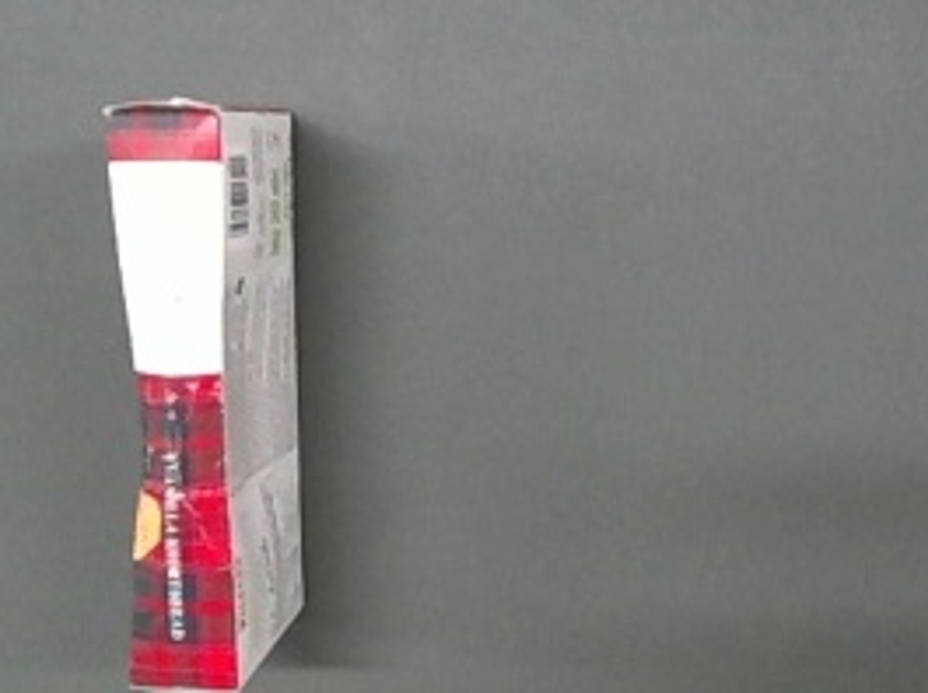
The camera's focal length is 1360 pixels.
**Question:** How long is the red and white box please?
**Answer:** It measures roughly 20.0 centimetres.

